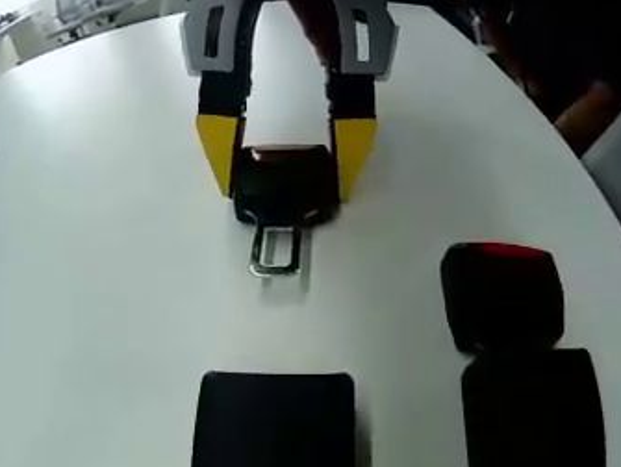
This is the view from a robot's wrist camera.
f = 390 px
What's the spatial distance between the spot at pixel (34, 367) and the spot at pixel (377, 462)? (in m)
About 0.164 m.

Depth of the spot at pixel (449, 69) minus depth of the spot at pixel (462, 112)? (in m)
Close to 0.069 m.

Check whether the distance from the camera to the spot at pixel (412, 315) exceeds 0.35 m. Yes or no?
No.

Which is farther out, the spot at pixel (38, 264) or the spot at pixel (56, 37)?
The spot at pixel (56, 37) is the farther one.

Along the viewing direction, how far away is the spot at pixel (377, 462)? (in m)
Depth: 0.126 m.

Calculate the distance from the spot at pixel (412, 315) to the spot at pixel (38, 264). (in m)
approx 0.212 m

